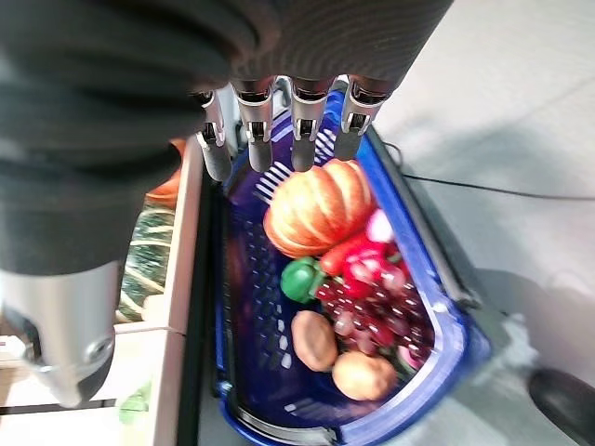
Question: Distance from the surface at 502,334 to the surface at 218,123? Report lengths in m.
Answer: Roughly 0.600 meters.

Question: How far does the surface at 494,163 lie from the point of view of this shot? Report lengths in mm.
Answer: It's about 617 millimeters away.

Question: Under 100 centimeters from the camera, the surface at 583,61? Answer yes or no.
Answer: yes

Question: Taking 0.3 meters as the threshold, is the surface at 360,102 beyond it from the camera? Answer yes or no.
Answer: no

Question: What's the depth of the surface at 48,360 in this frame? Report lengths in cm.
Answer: 6.4 centimeters or so.

